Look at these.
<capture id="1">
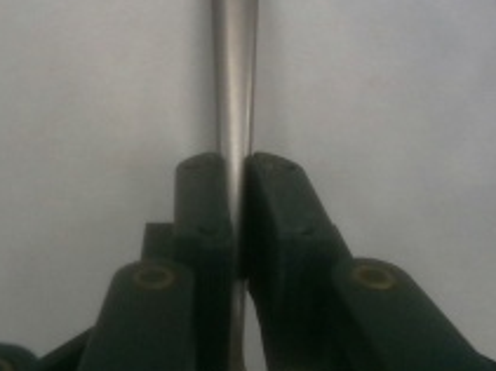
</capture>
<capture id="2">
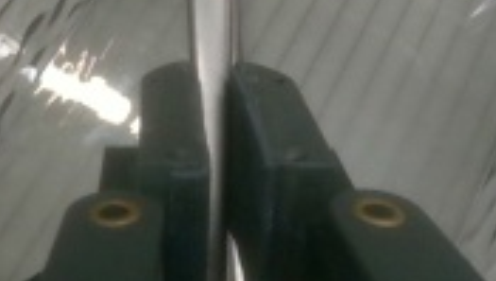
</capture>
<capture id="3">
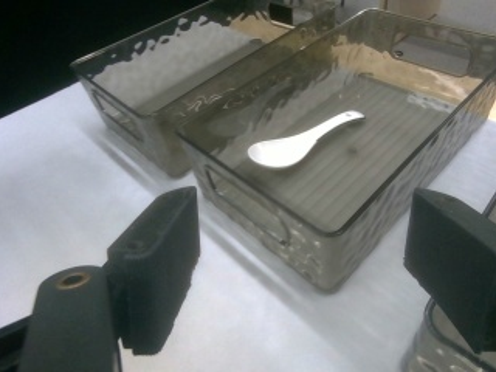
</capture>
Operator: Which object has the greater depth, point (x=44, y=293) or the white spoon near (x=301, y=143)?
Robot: The white spoon near (x=301, y=143) is the farther one.
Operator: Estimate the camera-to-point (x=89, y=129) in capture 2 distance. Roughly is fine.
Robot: The camera is 21 centimeters from point (x=89, y=129) in capture 2.
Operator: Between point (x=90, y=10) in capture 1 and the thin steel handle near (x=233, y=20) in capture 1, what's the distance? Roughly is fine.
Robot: I'd say 4 centimeters.
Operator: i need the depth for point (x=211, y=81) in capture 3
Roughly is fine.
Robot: Somewhere near 30 centimeters.
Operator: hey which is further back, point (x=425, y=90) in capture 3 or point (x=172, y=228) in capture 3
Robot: It's point (x=425, y=90) in capture 3.
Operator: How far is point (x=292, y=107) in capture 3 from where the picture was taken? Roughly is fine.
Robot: About 35 centimeters.
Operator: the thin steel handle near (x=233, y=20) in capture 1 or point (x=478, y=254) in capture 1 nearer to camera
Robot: That would be the thin steel handle near (x=233, y=20) in capture 1.
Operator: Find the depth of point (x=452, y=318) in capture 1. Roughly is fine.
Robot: Looks like 13 centimeters.
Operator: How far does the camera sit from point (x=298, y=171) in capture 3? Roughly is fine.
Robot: The depth is 31 centimeters.
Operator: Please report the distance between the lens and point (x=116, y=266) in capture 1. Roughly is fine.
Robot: I'd estimate 12 centimeters.
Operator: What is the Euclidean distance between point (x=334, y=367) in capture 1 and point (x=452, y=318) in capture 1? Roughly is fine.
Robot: Approximately 7 centimeters.
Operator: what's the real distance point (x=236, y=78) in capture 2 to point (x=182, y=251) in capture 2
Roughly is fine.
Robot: About 3 centimeters apart.
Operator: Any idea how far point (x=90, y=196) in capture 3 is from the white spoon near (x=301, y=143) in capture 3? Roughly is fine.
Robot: Roughly 21 centimeters.
